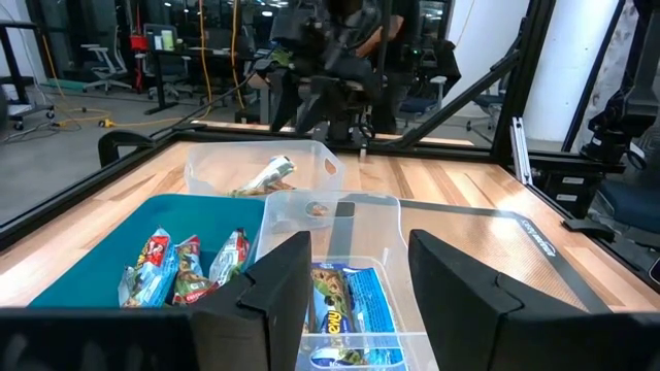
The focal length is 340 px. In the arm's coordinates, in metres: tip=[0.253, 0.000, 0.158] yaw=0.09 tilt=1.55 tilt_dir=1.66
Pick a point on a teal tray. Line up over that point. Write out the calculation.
Teal tray: at (93, 269)
Spot straight below the gripper: below the image
Error right in the image ≈ -0.196 m
Error up in the image ≈ 0.129 m
Image right, in the arm's axes = (cos(yaw), sin(yaw)) = (cos(0.09), sin(0.09)) = (0.996, 0.090)
Image up, in the arm's axes = (-sin(yaw), cos(yaw)) = (-0.090, 0.996)
Move = error right × image right + error up × image up = -0.196 × (0.996, 0.090) + 0.129 × (-0.090, 0.996) = (-0.207, 0.111) m
Target = tip + move = (0.253, 0.000) + (-0.207, 0.111) = (0.046, 0.111) m
Distance to move = √((-0.207)² + 0.111²) = 0.235 m
Already lined up (within 0.02 m)? 0.235 ≥ 0.02, so no
